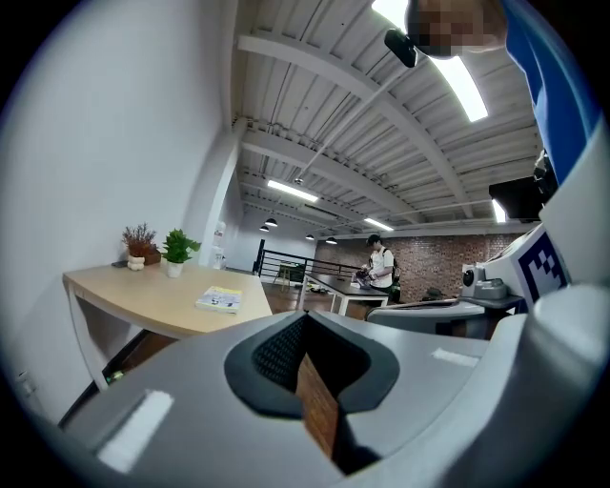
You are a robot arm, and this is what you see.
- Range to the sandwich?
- sandwich not visible
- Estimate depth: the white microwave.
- no white microwave in view
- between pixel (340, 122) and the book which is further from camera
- pixel (340, 122)
